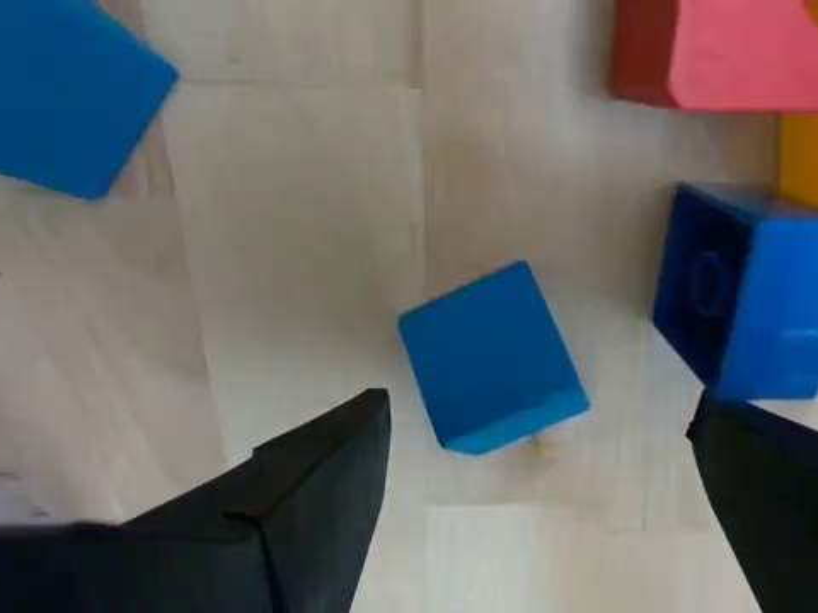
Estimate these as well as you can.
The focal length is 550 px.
In pixel coordinates, is x of the blue studded block at 764,298 minus x of the small blue cube at 491,356 negative or positive?
A. negative B. positive
Answer:
B. positive
Keeping the small blue cube at 491,356 visible while masking the blue studded block at 764,298, from which side of the image should a card slide in: right or left?
A. left B. right
Answer:
B. right
